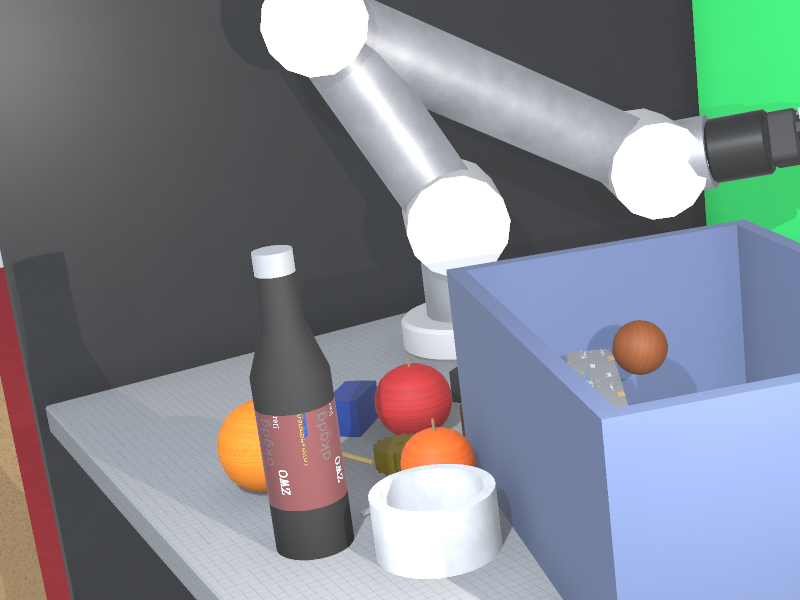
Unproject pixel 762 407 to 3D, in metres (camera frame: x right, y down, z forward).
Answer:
(0.206, 0.061, 0.794)

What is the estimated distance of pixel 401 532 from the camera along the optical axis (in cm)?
98.4

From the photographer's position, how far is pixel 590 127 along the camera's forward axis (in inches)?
58.52

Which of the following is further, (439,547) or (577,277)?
(577,277)

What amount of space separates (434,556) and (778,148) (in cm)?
70.8

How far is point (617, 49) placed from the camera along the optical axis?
67.47 inches

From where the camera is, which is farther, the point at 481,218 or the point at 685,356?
the point at 481,218

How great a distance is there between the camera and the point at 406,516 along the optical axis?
38.50 inches

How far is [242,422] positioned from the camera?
1.15 m

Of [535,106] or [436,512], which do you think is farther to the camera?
[535,106]

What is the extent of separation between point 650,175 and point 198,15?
0.51 meters

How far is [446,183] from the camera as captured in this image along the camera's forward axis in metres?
1.40

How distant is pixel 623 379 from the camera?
1.18m

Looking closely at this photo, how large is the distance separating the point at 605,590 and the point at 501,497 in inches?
9.92

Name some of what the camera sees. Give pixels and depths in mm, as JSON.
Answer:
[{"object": "block", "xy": [355, 407], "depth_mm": 1266}, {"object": "ball", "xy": [640, 347], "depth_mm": 1071}]

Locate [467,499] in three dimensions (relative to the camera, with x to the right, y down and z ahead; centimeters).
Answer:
(5.1, 15.0, 105.1)

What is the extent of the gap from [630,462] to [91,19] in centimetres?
85.9

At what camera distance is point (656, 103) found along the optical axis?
175.5 cm
